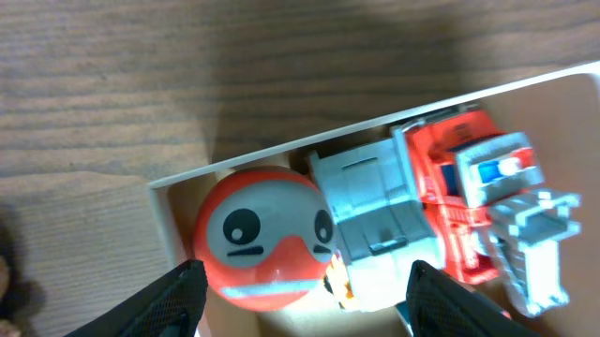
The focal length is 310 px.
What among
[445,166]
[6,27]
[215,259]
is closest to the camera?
[215,259]

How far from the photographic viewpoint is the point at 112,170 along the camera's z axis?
19.7 cm

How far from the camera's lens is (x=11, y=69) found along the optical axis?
18.7 centimetres

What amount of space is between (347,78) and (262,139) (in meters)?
0.071

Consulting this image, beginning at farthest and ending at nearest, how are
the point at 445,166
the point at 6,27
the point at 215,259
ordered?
the point at 6,27
the point at 445,166
the point at 215,259

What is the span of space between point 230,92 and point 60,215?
0.448ft

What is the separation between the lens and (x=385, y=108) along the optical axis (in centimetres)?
21.2

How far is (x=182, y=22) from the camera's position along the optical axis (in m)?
0.195

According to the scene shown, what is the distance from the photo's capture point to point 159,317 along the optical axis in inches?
3.01

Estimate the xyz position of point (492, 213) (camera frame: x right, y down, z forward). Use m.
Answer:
(0.092, 0.022, 0.148)

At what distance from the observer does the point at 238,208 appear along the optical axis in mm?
124

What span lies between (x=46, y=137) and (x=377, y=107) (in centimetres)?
21.7

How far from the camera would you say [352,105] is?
0.688ft

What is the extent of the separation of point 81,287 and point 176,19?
0.617 ft

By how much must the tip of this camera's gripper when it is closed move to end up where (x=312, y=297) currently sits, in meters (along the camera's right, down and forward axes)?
(0.007, 0.057, 0.120)

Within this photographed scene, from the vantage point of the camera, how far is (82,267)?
0.199m

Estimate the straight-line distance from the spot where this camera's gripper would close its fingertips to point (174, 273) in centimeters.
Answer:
3.7

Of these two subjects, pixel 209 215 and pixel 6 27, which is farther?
pixel 6 27

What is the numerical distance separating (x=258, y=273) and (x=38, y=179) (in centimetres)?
17.2

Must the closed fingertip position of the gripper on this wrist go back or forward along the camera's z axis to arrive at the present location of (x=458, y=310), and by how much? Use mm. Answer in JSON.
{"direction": "back", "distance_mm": 32}

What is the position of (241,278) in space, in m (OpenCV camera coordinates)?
(-0.025, 0.043, 0.119)

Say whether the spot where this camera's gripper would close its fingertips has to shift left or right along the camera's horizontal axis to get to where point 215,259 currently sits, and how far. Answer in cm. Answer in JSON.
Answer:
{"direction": "left", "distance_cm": 3.4}

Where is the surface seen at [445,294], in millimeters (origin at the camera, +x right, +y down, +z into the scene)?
(33, 29, 70)

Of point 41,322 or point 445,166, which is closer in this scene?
point 445,166

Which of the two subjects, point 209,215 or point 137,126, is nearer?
point 209,215

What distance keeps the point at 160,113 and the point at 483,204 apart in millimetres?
196

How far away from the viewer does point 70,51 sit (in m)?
0.190
